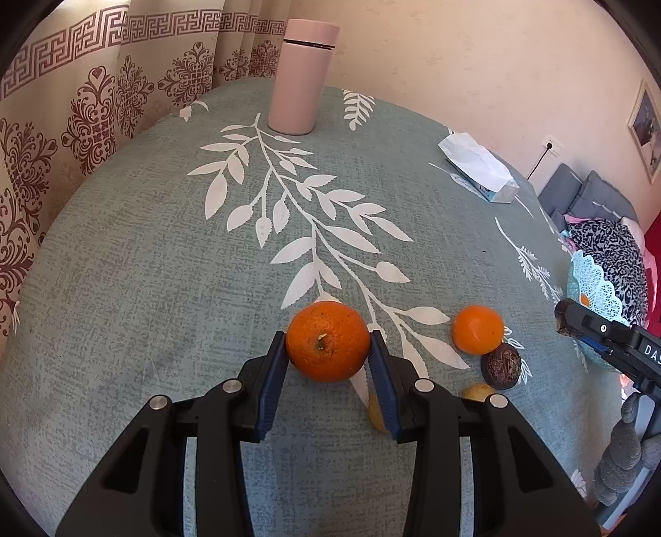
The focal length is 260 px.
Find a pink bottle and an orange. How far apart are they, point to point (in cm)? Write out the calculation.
Pink bottle: at (299, 56), depth ≈ 21.2 cm
Orange: at (326, 340), depth ≈ 10.1 cm
Offset in the image plane ≈ 27.6 cm
Depth offset = 21.2 − 10.1 = 11.1 cm
Distance = √(offset in the image plane² + depth offset²) = √(27.6² + 11.1²) = 29.7 cm
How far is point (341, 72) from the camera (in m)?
0.85
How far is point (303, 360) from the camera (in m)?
0.10
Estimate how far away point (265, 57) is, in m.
0.53
